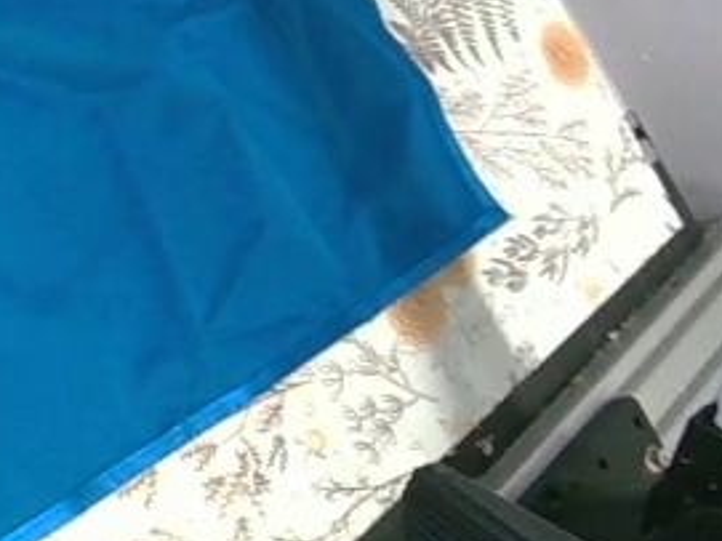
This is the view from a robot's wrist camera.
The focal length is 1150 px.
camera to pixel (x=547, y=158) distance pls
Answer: 66.9 centimeters
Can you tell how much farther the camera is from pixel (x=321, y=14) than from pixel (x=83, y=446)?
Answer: 15.2 centimeters
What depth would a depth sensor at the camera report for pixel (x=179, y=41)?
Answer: 51.0 centimeters
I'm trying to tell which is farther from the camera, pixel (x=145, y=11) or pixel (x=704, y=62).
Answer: Pixel (x=704, y=62)
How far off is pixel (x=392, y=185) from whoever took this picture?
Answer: 57.6 centimeters
